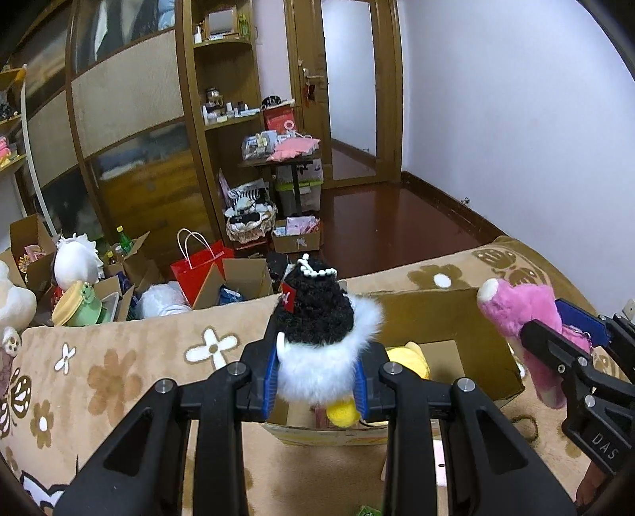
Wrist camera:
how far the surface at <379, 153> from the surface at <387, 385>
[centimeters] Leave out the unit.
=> 209.1
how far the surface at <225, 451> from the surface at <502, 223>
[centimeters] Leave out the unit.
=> 160.9
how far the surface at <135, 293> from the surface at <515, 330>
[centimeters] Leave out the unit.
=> 113.6
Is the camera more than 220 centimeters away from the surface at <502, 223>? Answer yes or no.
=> No.
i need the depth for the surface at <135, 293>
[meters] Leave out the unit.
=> 0.824
